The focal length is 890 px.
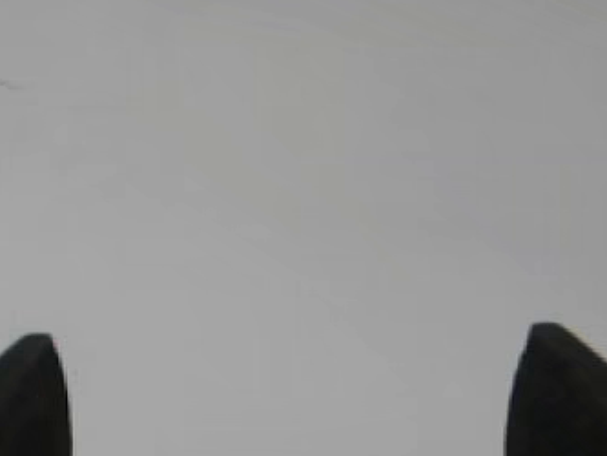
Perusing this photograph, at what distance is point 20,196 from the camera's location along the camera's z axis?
418 mm

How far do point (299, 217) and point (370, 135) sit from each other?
6.6 centimetres

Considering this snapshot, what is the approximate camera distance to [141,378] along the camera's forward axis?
14.55 inches

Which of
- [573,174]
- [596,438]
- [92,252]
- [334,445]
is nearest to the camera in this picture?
[596,438]

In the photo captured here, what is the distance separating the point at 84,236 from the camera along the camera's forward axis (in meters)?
0.41

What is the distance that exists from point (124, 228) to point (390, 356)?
13.5 cm

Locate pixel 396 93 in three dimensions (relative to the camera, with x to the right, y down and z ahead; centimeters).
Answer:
(5.0, -7.2, 47.9)

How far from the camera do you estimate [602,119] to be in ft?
1.57

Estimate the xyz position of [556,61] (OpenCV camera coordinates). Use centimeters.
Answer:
(14.3, -9.4, 50.5)

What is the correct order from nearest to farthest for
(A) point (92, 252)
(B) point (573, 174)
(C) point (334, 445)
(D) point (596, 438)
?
(D) point (596, 438)
(C) point (334, 445)
(A) point (92, 252)
(B) point (573, 174)

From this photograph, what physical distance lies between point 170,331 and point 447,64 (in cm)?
22.3

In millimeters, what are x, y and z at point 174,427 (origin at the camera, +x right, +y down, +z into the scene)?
(-52, 80, 358)

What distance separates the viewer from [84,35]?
1.589 ft

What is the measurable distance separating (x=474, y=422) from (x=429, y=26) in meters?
0.24

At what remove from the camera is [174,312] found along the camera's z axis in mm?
389

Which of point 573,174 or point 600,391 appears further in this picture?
point 573,174

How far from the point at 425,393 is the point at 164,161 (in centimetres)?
16.9

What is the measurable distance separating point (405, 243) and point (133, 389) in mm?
142

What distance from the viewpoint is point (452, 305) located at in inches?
15.86

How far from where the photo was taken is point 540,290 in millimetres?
411

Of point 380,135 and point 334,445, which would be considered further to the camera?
point 380,135

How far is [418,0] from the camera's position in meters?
0.53

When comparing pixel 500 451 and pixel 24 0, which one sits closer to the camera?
pixel 500 451
